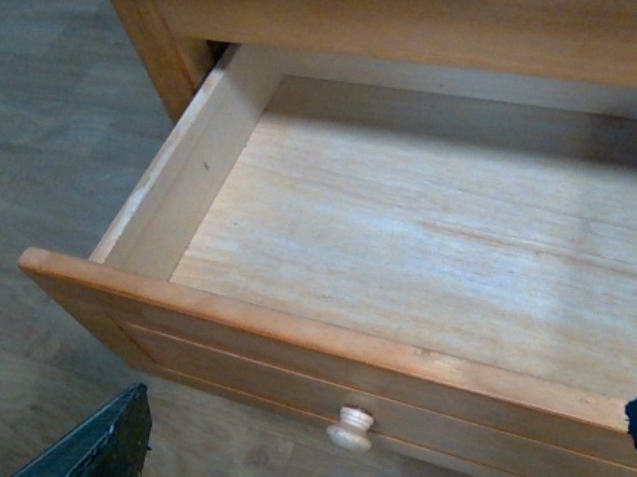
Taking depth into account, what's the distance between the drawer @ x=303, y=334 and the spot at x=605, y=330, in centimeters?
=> Around 19.7cm
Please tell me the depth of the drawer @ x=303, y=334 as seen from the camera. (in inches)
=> Around 10.3in
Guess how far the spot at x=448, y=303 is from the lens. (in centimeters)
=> Around 37.3cm
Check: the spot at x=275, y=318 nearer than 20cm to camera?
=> No
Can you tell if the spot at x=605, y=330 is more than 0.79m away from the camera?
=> No
